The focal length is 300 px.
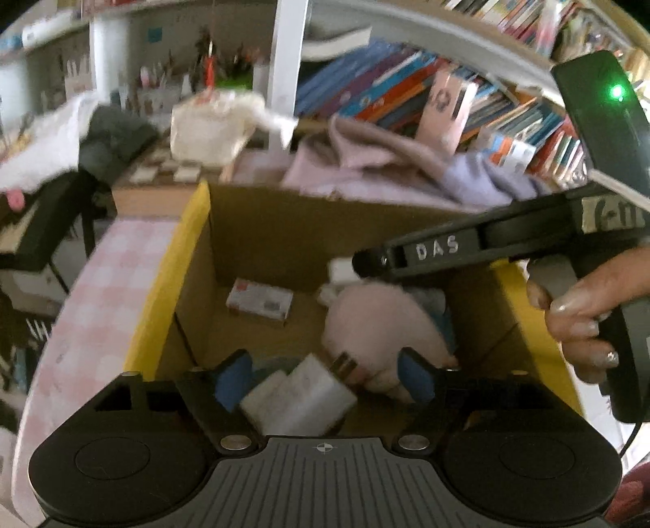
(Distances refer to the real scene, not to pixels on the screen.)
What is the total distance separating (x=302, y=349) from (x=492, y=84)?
631 mm

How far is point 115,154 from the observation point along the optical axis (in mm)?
385

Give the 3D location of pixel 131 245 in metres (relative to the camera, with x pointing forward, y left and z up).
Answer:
(0.300, 0.229, 0.040)

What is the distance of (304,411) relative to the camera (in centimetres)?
15.2

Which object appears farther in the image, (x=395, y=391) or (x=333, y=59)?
(x=333, y=59)

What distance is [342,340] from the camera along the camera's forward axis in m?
0.18

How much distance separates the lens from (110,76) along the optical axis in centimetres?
42.4

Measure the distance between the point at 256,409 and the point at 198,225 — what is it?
0.12m

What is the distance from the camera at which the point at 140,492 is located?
0.04 metres

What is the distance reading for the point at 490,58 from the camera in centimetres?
52.9

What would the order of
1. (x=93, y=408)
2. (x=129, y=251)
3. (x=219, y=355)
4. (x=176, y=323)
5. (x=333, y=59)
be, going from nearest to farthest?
(x=93, y=408)
(x=176, y=323)
(x=219, y=355)
(x=129, y=251)
(x=333, y=59)

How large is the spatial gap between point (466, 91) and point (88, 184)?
653 millimetres

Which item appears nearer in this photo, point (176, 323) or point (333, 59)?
point (176, 323)

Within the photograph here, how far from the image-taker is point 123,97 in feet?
1.57

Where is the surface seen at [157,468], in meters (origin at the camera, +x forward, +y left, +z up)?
(0.046, 0.034, -0.038)

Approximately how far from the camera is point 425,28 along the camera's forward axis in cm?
50.0

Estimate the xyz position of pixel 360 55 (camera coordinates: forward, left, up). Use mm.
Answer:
(445, -62, 417)

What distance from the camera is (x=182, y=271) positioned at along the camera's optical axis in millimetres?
164

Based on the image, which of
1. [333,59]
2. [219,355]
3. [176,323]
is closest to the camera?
[176,323]

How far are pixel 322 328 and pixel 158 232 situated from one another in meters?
0.23

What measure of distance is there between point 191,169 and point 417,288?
29.9 cm

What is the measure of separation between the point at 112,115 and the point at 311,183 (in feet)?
1.24

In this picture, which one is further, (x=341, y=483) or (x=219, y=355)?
(x=219, y=355)
